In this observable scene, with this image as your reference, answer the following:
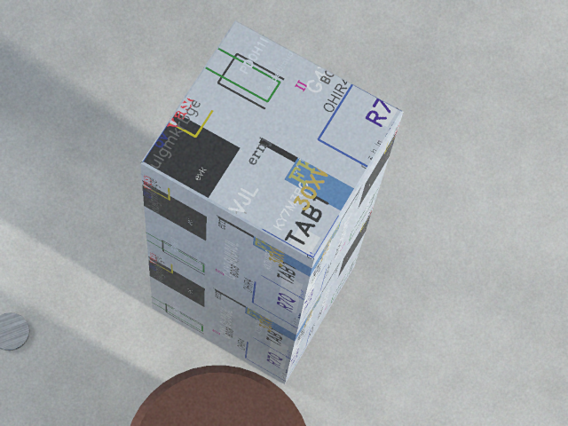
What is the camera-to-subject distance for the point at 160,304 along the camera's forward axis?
0.722 metres

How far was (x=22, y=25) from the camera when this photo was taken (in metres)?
0.784

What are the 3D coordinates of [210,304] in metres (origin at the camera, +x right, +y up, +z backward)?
(-0.032, -0.040, -0.675)

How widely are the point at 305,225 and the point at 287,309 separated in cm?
7.3

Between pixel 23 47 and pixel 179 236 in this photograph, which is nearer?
pixel 179 236

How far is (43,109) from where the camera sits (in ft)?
2.521

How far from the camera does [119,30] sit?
2.578ft

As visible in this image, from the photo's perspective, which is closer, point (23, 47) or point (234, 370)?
point (234, 370)

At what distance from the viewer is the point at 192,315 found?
2.322 ft

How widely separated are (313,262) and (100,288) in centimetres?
20.8

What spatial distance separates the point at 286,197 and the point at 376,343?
0.636 ft

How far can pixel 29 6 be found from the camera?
78.8 cm

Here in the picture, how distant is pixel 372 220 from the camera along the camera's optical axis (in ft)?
2.486

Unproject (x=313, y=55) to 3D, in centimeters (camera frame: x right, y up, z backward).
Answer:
(1.5, 8.0, -78.7)

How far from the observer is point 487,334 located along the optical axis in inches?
29.18

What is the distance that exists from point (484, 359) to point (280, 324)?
13.6cm

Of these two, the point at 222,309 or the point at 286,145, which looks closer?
the point at 286,145
